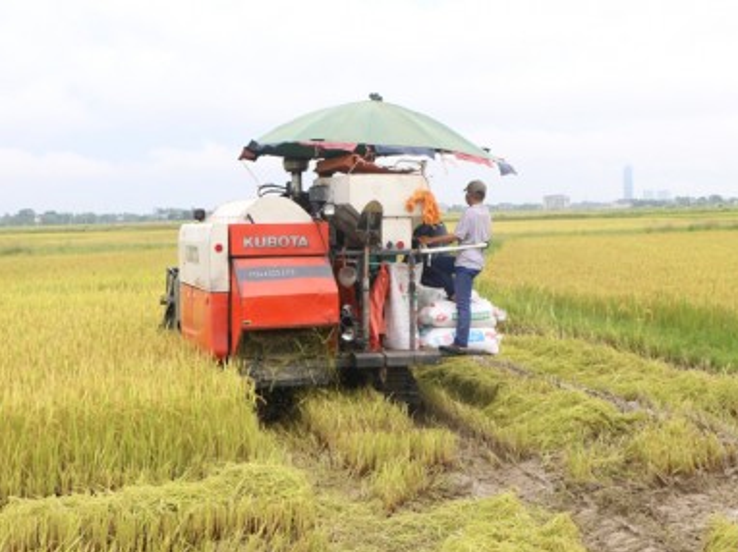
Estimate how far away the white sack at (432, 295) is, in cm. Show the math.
Edges: (417, 295), (447, 295)
True size ≈ 27.8 cm
Size in pixels = 447 - 417 = 30 px
Focal length ≈ 880 px
Distance = focal length * true size / size in pixels = 880 * 27.8 / 30 = 815.5 cm
